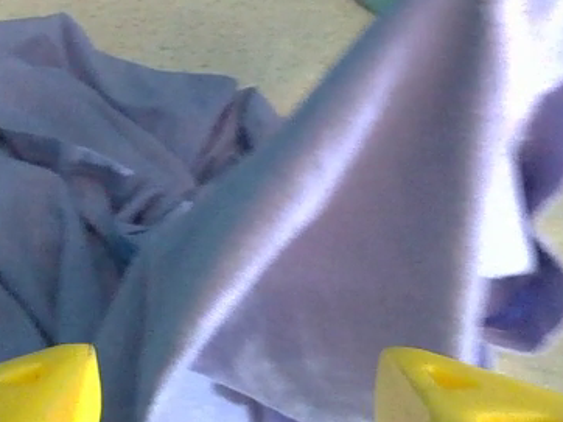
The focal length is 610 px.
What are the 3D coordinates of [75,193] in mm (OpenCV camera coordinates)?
(-110, -9, 316)

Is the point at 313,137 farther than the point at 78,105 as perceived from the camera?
No

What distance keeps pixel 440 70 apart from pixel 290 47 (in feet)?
1.485

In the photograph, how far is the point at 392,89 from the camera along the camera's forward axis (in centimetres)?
10.1

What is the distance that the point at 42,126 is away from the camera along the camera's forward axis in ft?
1.175

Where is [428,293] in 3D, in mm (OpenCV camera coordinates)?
(28, 15, 119)

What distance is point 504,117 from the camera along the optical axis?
0.327ft

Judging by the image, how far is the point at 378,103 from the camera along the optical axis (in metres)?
0.102

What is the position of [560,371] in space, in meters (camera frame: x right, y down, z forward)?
(0.175, 0.100, 0.407)

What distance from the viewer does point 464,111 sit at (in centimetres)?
10.0

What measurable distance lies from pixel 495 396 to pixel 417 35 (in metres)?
0.054

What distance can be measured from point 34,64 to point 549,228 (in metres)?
0.405

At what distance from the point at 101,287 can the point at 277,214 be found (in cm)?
21.0

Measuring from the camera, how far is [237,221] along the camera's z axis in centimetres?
11.1

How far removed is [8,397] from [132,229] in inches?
9.25

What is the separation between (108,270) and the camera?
302 millimetres

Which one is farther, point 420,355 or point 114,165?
point 114,165

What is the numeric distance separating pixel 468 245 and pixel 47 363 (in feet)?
0.240

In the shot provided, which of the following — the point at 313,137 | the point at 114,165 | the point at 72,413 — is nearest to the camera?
the point at 72,413

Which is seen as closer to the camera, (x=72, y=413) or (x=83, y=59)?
(x=72, y=413)

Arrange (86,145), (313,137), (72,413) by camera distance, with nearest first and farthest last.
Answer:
(72,413) → (313,137) → (86,145)

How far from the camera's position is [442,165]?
0.106 metres

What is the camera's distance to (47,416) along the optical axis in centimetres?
7.1
